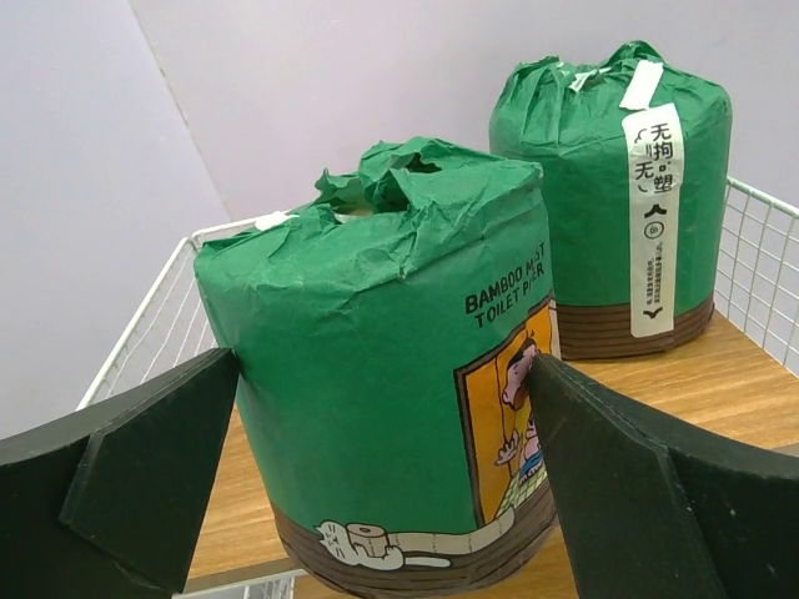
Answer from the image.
Input: With y growing downward, would a filter keeping objects whose y is greater than the y of the green wrapping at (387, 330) keep the green-wrapped paper towel roll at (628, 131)?
a) no
b) yes
Output: a
Input: Cropping slivers off the image's upper edge, which object is lost sooner, the green-wrapped paper towel roll or the green wrapping?
a) the green wrapping
b) the green-wrapped paper towel roll
Output: b
Input: Horizontally speaking, is the green-wrapped paper towel roll between the green wrapping and the left edge of the image?
a) no
b) yes
Output: a
Input: The green-wrapped paper towel roll would fall on which page of a book spread, right or left, if the image is printed as-is?
a) right
b) left
Output: a
Input: With only the camera's flash as light, would the green wrapping receive less flash light than the green-wrapped paper towel roll?
a) no
b) yes
Output: a
Input: Should the photographer's focus distance for the green wrapping be set nearer or farther compared with that for the green-wrapped paper towel roll?
a) farther
b) nearer
Output: b
